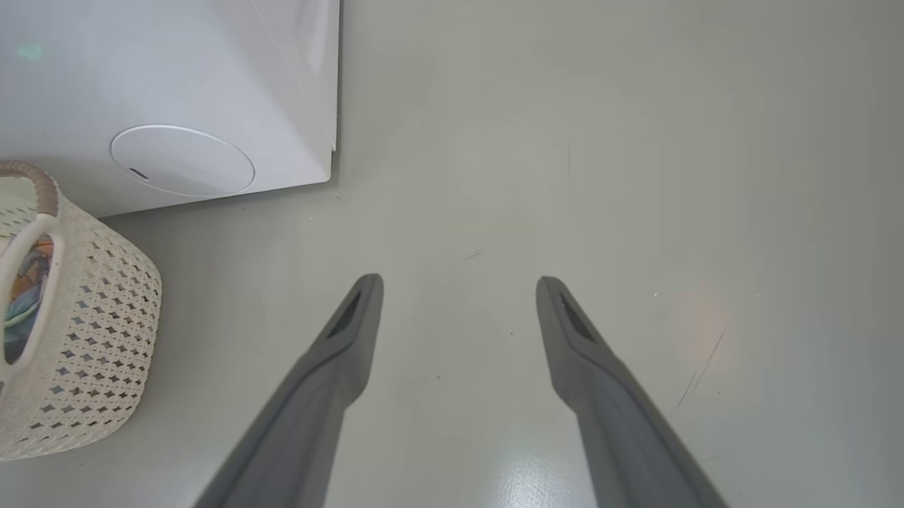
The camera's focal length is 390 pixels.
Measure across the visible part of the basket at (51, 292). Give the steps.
True span ≈ 19.0 cm
Endpoints: (51, 178), (51, 453)
Span in pixels = 453 - 178 = 275 px
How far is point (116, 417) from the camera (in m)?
0.299
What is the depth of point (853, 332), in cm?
28.8
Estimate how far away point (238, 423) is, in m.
0.313
